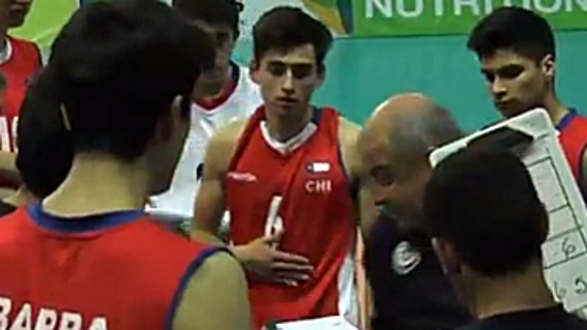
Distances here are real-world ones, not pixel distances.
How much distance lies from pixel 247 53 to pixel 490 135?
1361 cm

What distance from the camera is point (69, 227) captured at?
2.27m

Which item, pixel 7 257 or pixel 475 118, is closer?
pixel 7 257

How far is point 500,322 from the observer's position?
2.56 metres

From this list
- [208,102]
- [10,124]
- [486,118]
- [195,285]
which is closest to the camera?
[195,285]

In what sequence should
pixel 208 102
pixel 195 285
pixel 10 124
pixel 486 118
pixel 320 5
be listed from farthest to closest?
pixel 320 5
pixel 486 118
pixel 208 102
pixel 10 124
pixel 195 285

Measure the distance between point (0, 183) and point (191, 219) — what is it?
45.8 inches

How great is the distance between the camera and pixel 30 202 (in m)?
2.57

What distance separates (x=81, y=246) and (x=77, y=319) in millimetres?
111

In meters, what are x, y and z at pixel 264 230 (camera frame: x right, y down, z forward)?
(-0.10, 0.22, 4.98)

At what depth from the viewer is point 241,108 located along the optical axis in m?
5.64

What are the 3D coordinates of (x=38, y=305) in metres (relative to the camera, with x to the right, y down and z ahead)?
(-0.38, 0.21, 2.26)

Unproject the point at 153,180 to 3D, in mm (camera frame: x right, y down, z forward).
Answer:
(-212, 24, 2282)

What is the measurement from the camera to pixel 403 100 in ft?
12.4

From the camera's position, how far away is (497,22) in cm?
491

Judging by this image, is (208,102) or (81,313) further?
(208,102)

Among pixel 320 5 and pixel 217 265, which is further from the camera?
pixel 320 5

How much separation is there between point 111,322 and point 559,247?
3.56 feet

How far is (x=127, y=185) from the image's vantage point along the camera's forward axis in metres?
2.25

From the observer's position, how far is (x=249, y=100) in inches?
224

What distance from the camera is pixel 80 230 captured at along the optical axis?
226 cm

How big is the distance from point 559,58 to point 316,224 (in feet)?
41.4

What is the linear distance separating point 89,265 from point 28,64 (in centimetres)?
275
